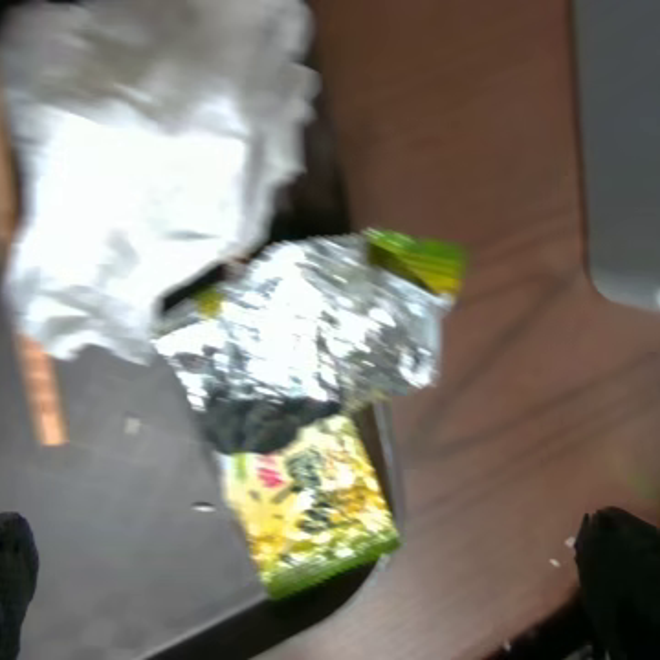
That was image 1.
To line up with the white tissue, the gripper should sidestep left.
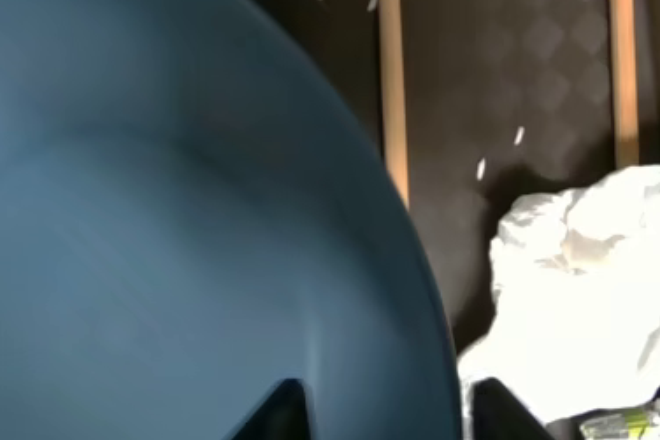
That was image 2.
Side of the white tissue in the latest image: right.
